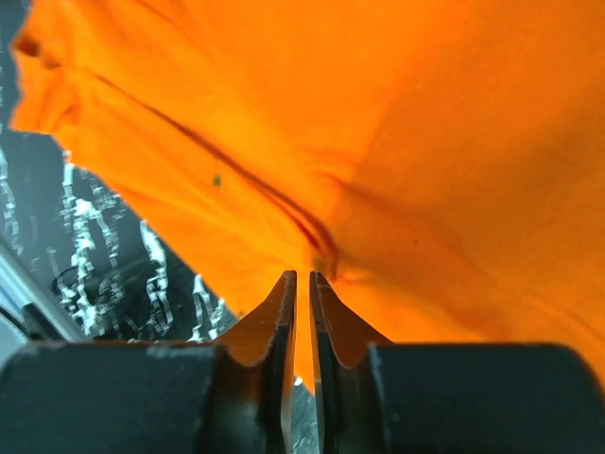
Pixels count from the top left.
The estimated depth of the spot at pixel (x=77, y=147) from the camera is 8.9 inches.
The estimated depth of the spot at pixel (x=112, y=164) from the camera is 8.2 inches.
The estimated depth of the spot at pixel (x=5, y=277) from the camera is 17.5 inches.
